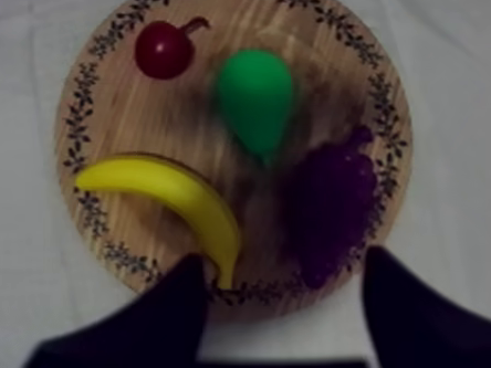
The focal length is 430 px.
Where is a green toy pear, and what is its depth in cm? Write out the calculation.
Location: (254, 96)
Edges: (236, 137), (275, 54)
Apparent span = sqrt((275 - 236)**2 + (137 - 54)**2) = 92 px
Physical span ~ 7.1 cm
Distance = focal length * physical span / apparent span = 430 * 7.1 / 92 = 33.2 cm
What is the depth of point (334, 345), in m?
0.35
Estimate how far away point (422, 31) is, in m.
0.40
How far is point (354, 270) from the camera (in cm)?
35.2
